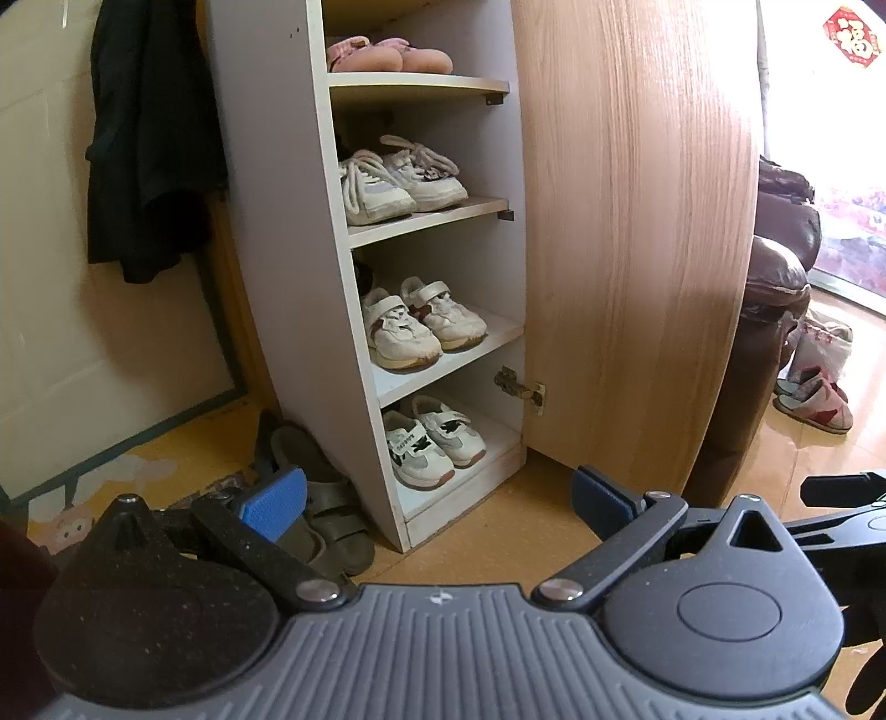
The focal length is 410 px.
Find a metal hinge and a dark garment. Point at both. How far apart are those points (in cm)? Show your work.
Metal hinge: pixel (505, 378), depth ≈ 69.4 cm
Dark garment: pixel (155, 153), depth ≈ 45.4 cm
Difference across the image ≈ 64.5 cm
Depth difference = 69.4 - 45.4 = 24.0 cm
Straight-line distance = sqrt(difference across the image^2 + depth difference^2) = sqrt(64.5^2 + 24.0^2) = 68.8 cm
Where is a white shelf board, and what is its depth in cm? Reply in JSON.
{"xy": [361, 236], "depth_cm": 41.9}
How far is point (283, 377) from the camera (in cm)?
76.4
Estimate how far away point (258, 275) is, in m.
0.65
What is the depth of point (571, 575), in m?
0.06
